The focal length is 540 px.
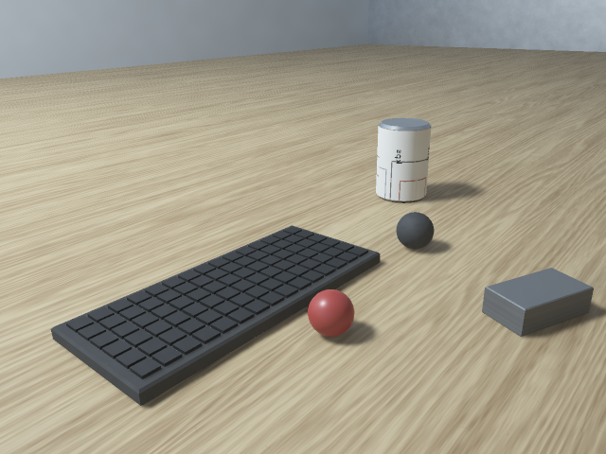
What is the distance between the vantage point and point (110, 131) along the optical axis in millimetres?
1267

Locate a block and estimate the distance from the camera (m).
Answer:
(537, 301), 0.455 m

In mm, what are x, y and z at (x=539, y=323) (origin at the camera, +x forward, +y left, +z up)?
(457, -201, -82)

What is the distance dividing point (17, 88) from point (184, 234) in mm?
1716

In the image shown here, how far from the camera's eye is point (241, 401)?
385 millimetres

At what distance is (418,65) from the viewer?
2.672 metres

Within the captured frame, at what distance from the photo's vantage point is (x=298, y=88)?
193.7cm

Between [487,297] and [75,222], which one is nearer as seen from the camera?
[487,297]

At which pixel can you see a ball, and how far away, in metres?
(415, 230), 0.599 metres

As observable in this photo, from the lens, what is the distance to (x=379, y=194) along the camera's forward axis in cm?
78.9

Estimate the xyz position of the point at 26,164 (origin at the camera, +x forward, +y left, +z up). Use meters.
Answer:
(1.006, 0.512, 0.116)

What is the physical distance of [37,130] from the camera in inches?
50.72

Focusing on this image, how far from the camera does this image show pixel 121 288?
1.790ft

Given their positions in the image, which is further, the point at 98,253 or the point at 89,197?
the point at 89,197

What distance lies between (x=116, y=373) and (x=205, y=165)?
0.627 meters

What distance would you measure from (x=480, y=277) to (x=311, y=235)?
19.2cm

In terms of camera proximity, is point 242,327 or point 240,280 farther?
point 240,280

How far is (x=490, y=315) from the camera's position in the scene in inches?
18.97

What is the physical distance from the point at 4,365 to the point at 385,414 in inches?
11.80

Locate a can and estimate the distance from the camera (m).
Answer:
(402, 160), 0.746 m
